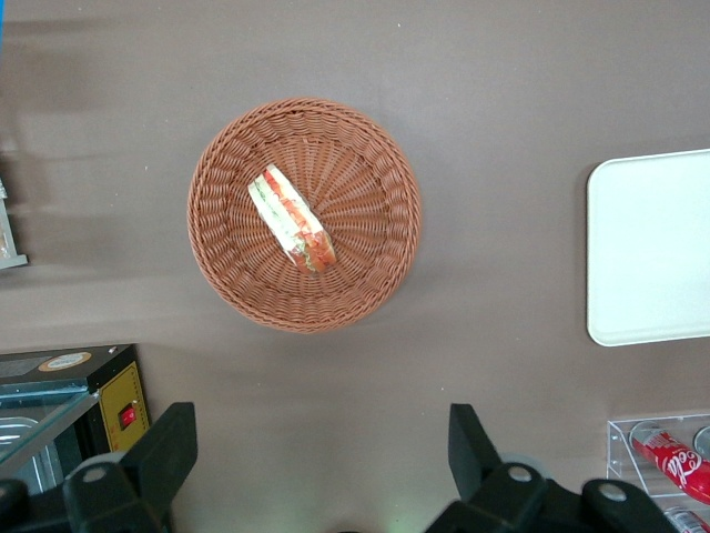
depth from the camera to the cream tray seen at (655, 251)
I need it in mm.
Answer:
Close to 601 mm.
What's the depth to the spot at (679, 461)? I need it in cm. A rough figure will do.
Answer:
Somewhere near 57 cm.
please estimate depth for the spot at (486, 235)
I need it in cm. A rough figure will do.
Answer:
The spot at (486, 235) sits about 60 cm away.
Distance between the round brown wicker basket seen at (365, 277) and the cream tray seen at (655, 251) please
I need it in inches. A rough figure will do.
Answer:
16 in
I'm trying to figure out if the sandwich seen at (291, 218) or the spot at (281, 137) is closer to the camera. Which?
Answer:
It looks like the sandwich seen at (291, 218) is nearer.
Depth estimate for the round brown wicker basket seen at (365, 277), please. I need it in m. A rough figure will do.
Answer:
The camera is 0.59 m from the round brown wicker basket seen at (365, 277).
